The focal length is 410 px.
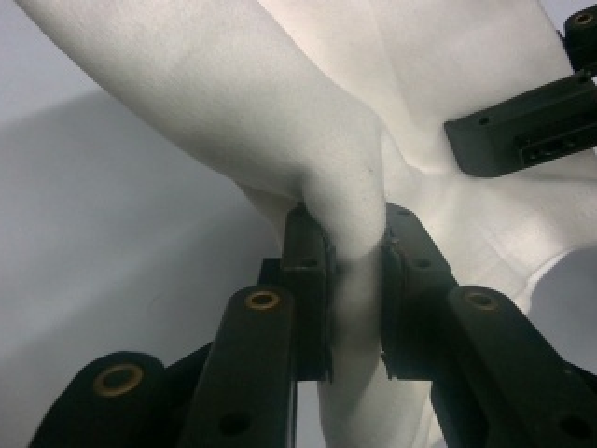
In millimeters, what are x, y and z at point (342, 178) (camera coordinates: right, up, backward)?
(9, 10, -86)

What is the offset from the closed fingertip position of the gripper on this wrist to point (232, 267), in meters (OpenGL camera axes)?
(-0.049, -0.017, -0.113)

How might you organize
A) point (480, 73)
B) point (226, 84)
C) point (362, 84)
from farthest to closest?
point (480, 73)
point (362, 84)
point (226, 84)

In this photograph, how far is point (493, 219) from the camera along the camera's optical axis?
0.376 feet

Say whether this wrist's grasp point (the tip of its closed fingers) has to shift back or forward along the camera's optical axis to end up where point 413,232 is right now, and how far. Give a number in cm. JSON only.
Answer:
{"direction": "back", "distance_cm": 2.2}

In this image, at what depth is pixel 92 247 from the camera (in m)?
0.216

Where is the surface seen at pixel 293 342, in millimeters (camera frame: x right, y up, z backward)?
(-1, -19, -63)

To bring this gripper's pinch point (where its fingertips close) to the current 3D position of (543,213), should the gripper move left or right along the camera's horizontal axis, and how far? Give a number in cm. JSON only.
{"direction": "right", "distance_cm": 6.0}

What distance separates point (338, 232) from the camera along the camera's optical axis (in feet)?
0.283

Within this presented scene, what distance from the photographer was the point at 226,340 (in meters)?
0.061

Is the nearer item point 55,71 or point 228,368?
point 228,368

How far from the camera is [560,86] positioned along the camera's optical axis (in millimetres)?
97

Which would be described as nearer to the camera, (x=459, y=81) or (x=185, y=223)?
(x=459, y=81)

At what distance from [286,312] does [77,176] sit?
0.207 metres

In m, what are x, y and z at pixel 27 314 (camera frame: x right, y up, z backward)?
(-0.131, -0.044, -0.198)

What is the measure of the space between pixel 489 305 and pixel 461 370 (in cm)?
1.4

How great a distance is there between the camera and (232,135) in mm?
83

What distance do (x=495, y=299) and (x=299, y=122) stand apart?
1.99 inches

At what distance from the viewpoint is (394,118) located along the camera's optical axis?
10.6 cm

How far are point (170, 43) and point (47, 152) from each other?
19.1 centimetres

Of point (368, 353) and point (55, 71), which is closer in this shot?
point (368, 353)

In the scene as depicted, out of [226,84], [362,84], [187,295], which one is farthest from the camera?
[187,295]

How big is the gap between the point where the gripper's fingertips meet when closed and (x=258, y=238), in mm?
128

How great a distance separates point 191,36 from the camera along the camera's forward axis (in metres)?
0.081

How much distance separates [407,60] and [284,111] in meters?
0.043

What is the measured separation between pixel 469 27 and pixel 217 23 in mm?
81

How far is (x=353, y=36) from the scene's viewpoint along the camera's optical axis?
10.1cm
